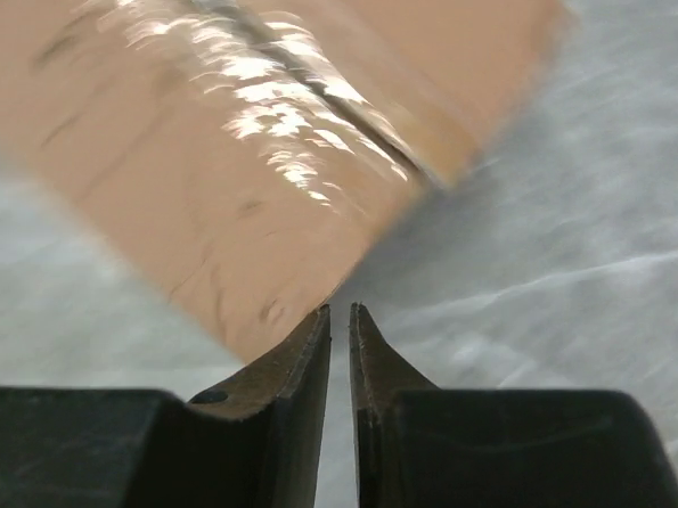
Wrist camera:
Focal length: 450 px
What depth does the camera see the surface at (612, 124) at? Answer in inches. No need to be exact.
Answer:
Looks like 10 in.
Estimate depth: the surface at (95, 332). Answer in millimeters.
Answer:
It's 238 mm away.
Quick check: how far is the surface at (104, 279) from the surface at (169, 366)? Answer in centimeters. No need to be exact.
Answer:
My estimate is 6 cm.
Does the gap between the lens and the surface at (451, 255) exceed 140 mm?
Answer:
yes
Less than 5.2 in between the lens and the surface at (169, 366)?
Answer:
no
